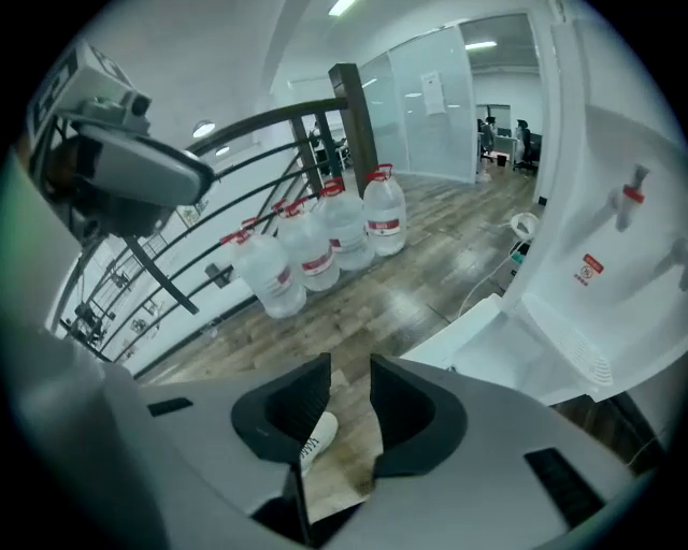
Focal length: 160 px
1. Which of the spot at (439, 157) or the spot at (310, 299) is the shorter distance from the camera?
the spot at (310, 299)
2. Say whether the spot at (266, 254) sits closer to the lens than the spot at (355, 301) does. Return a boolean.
true
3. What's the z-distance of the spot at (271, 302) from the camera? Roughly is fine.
about 83 centimeters
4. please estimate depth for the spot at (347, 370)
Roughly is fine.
about 60 centimeters
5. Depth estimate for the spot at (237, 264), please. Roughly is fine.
about 67 centimeters
